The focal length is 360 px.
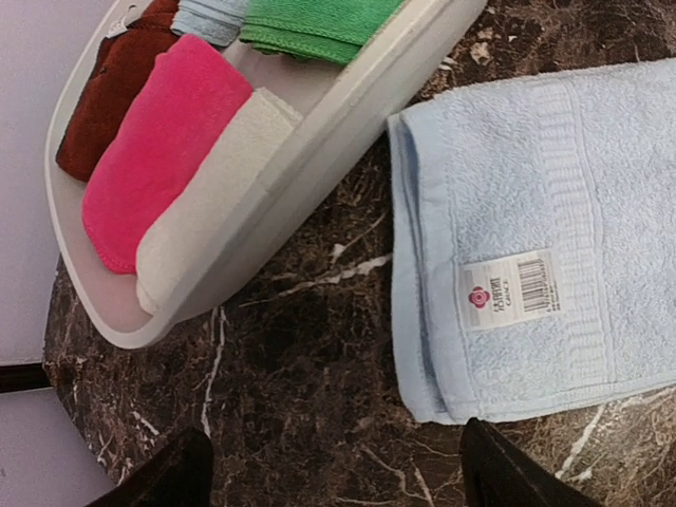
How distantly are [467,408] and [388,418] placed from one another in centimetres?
4.8

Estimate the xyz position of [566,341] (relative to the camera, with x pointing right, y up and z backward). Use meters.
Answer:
(0.107, -0.039, -0.136)

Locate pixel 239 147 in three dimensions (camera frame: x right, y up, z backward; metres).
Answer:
(-0.043, 0.051, -0.165)

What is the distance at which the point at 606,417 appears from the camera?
132mm

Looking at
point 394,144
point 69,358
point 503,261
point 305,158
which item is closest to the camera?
point 305,158

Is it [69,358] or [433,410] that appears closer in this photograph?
[433,410]

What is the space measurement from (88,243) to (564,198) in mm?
292

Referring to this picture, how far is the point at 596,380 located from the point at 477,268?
0.261 feet

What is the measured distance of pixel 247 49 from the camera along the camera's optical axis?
0.810 feet

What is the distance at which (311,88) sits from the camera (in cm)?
21.7

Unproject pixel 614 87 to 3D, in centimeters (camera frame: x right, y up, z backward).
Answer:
(13.5, 7.9, -12.1)

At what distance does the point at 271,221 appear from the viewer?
16.5cm

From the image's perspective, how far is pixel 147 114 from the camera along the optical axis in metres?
0.187

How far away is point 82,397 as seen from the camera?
330mm

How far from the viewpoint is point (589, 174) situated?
0.133 metres

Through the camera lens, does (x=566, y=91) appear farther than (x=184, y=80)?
No

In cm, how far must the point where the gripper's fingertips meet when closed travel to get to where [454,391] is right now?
8.5

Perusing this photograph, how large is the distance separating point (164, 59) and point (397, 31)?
0.147 m

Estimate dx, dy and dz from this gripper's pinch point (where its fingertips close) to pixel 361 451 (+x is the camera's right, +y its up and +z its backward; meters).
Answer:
(0.016, -0.059, -0.095)

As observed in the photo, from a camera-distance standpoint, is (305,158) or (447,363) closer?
(305,158)

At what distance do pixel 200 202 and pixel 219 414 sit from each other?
15.4cm

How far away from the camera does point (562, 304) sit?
0.454 ft

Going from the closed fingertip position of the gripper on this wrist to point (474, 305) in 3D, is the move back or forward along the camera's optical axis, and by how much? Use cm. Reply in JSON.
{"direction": "forward", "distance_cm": 6.3}

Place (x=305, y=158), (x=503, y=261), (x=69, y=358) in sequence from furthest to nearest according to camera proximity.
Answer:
(x=69, y=358)
(x=503, y=261)
(x=305, y=158)

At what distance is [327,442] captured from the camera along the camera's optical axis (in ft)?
0.646

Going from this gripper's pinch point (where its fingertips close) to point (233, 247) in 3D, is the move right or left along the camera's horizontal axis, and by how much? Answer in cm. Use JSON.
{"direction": "left", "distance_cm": 4.2}

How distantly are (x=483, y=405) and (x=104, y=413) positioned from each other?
36.2cm
